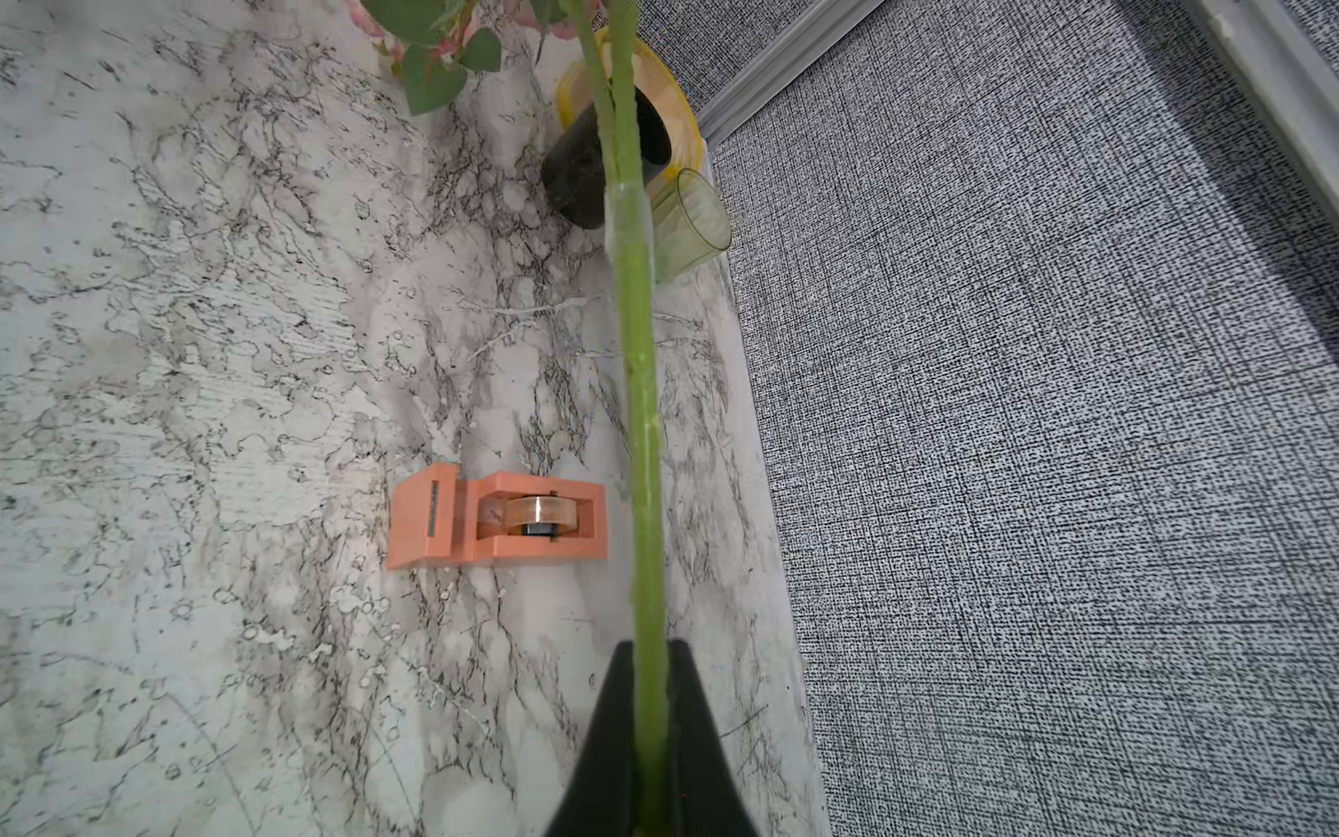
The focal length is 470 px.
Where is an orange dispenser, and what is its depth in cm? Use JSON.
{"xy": [504, 518], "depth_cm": 26.6}
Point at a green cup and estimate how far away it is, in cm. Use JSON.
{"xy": [690, 219], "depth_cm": 47.6}
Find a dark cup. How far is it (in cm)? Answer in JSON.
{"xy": [574, 164], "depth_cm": 42.0}
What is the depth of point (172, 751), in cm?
19.0
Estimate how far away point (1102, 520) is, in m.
0.398
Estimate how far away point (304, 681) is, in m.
0.225
